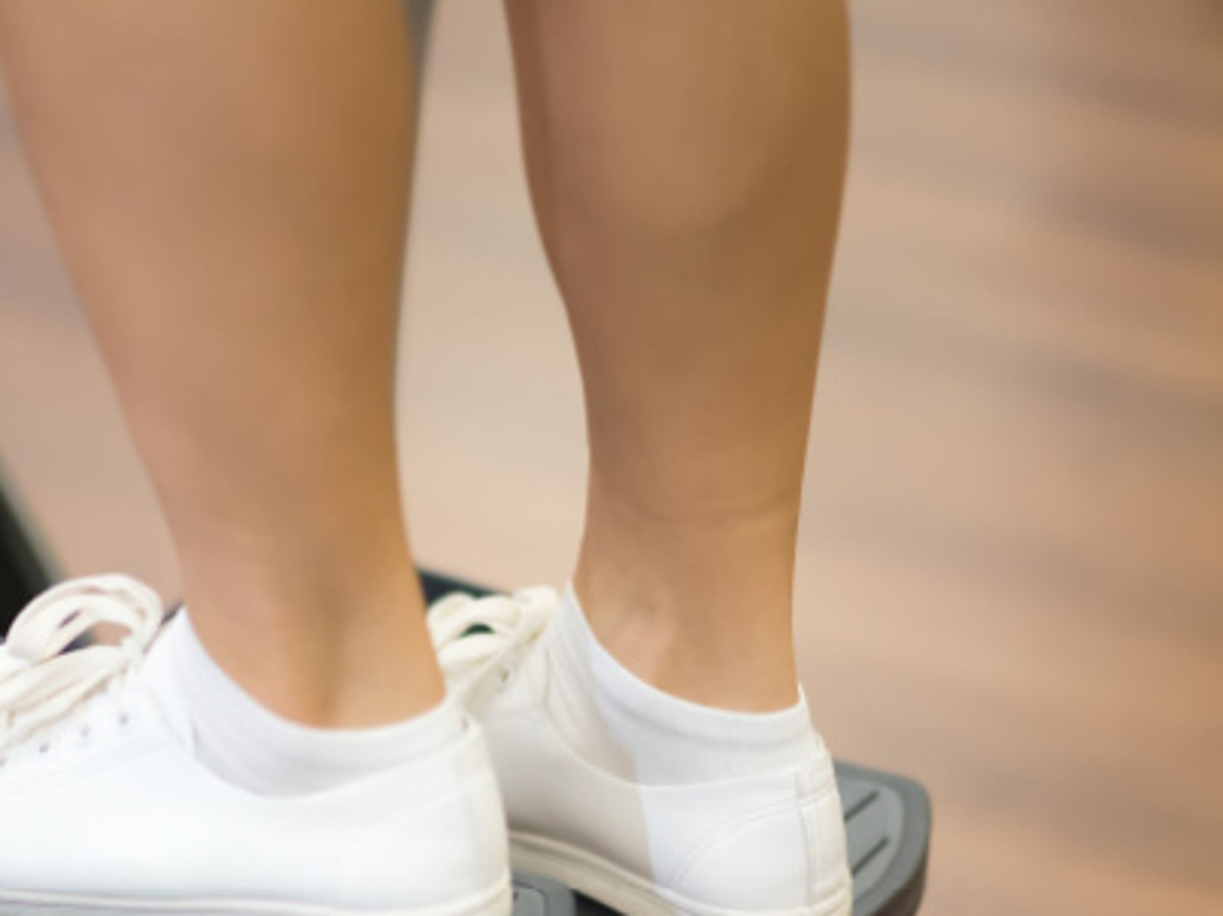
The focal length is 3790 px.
What's the straight distance from the white sneaker at pixel (x=138, y=808) over to the shoe sole at pixel (x=156, y=914)? Answer in meters.
0.04 metres
For this image, determine the depth of the shoe sole at pixel (x=156, y=914). Answer in meters.
1.25 metres
